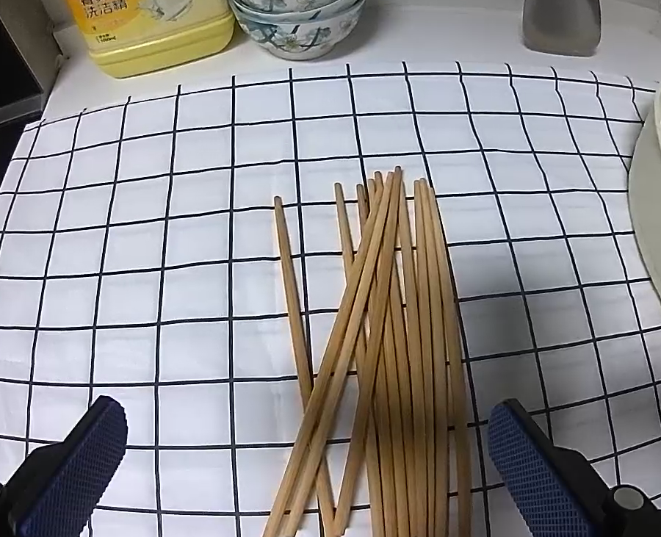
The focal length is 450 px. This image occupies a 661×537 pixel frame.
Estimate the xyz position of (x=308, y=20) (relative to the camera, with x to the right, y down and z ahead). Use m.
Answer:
(-0.016, -0.195, 0.317)

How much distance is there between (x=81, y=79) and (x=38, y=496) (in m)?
0.450

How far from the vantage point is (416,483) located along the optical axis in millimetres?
228

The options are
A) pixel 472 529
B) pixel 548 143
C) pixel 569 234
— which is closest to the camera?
pixel 472 529

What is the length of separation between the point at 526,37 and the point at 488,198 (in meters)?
0.215

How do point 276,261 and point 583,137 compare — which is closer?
point 276,261

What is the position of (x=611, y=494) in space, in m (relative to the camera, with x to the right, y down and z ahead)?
(0.054, 0.043, 0.066)

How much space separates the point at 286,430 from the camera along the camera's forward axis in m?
0.244

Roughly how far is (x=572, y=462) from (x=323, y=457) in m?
0.177

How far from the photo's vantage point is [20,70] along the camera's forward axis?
33.4cm

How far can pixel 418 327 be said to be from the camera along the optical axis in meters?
0.268

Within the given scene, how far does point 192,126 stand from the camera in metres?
0.335

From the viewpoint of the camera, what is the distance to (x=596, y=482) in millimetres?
72

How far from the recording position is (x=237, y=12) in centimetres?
32.8

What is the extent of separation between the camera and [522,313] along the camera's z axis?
275 mm

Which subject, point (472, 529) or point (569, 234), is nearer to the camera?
point (472, 529)

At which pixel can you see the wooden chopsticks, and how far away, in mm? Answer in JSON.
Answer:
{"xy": [374, 364], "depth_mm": 258}

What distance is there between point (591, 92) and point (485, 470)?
344 millimetres

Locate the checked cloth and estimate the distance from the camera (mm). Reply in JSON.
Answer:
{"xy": [132, 298], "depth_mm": 280}
